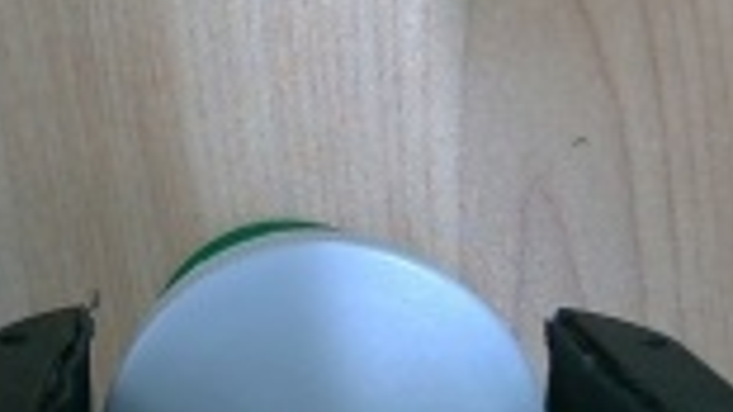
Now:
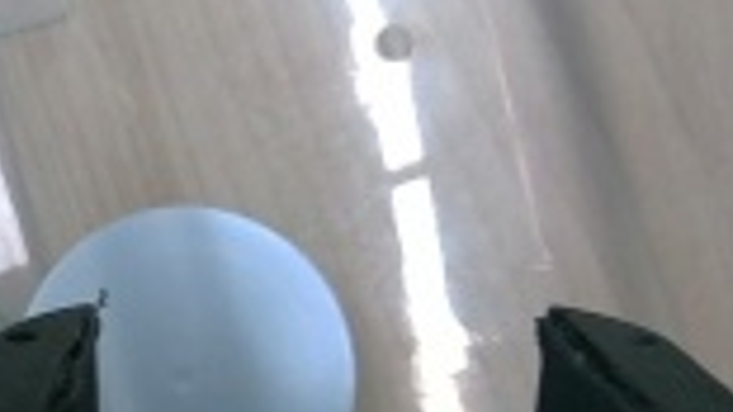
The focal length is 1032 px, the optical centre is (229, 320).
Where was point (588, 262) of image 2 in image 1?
out of view
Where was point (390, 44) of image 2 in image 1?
out of view
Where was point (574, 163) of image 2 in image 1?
out of view
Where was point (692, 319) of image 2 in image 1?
out of view
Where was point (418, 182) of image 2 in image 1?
out of view
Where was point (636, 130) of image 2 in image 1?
out of view
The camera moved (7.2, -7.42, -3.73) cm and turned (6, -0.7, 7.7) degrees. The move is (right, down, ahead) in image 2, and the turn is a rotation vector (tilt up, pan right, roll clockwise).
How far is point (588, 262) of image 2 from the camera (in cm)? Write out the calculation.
Match in image 1: out of view, so can't triangulate
Estimated depth ~ 17.6 cm
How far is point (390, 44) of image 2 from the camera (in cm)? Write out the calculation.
Match in image 1: out of view, so can't triangulate
Estimated depth ~ 17.4 cm
